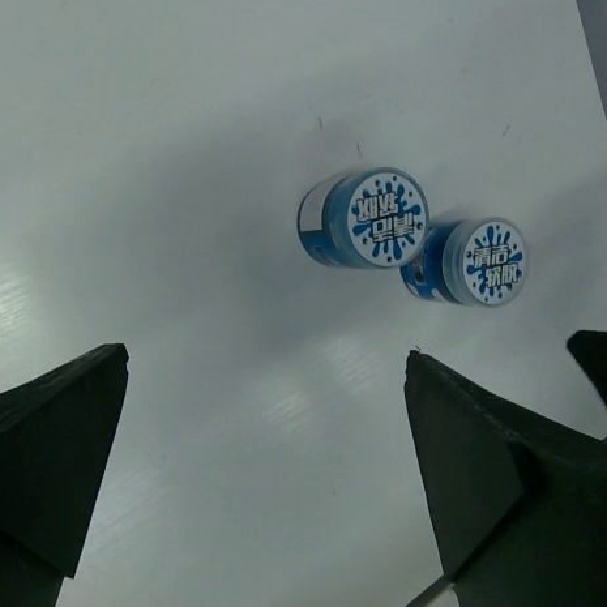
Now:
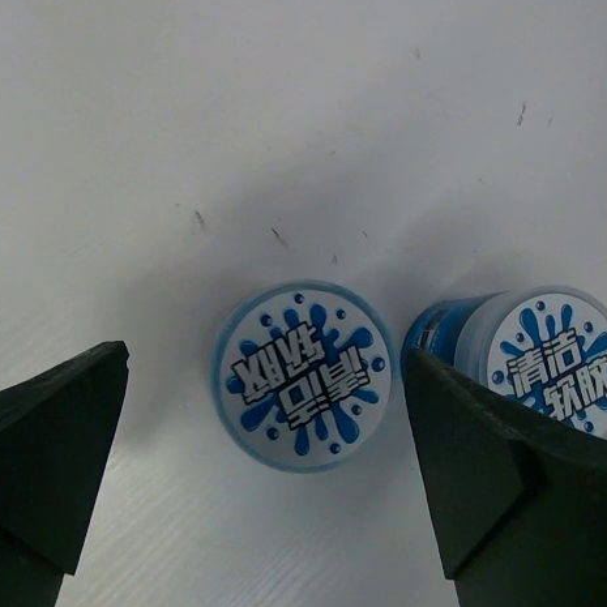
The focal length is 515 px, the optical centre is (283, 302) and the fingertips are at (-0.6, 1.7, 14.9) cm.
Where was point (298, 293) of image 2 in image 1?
[395, 175]
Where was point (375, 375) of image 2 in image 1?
[416, 230]
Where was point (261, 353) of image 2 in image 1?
[370, 199]
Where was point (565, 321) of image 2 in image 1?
[505, 239]
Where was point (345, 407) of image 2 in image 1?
[399, 241]
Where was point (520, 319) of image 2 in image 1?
[486, 229]
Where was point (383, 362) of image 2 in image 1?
[422, 225]
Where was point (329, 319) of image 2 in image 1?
[405, 194]
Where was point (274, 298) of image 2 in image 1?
[383, 173]
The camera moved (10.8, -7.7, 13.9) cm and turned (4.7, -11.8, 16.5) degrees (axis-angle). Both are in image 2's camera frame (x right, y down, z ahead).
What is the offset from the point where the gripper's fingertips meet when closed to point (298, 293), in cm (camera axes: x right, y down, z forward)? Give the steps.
Same point in image 1: (395, 175)
Lens distortion: small
Without the rotation = (395, 175) rotated by (-4.7, 11.8, -16.5) degrees = (470, 169)
Shift in x = 470 - 298 = 172 px
Pixels from centre = 470 - 283 = 187 px
Depth = (focal length * move right - pixels from centre * move ahead) / shift = (515 * 10.8 - 187 * 13.9) / 172 = (5562 - 2599.3) / 172 = 2962.7 / 172 = 17.2 cm
Right of the camera = (x - centre x) * depth / focal length = (298 - 283) * 17.2 / 515 = 0.5 cm
Down from the camera = (y - centre y) * depth / focal length = (293 - 302) * 17.2 / 515 = -0.3 cm
Offset = (right, down, depth) - fingertips = (0.5, -0.3, 17.2) - (-0.6, 1.7, 14.9) = (1.1, -2.0, 2.3) cm
Would closing now pinch that exact spot? no
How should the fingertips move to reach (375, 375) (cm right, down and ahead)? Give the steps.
Same point in image 1: (416, 230)
Lens distortion: small
Without the rotation = (416, 230) rotated by (-4.7, 11.8, -16.5) degrees = (511, 216)
Shift in y = 216 - 375 = -159 px
Pixels from centre = 216 - 302 = -86 px
Depth = (focal length * move down - pixels from centre * move ahead) / shift = (515 * (-7.7) - (-86) * 13.9) / (-159) = (-3965.5 - (-1195.4)) / (-159) = -2770.1 / (-159) = 17.4 cm
Right of the camera = (x - centre x) * depth / focal length = (375 - 283) * 17.4 / 515 = 3.1 cm
Down from the camera = (y - centre y) * depth / focal length = (375 - 302) * 17.4 / 515 = 2.5 cm
Offset = (right, down, depth) - fingertips = (3.1, 2.5, 17.4) - (-0.6, 1.7, 14.9) = (3.7, 0.8, 2.5) cm
Would closing now pinch that exact spot? no
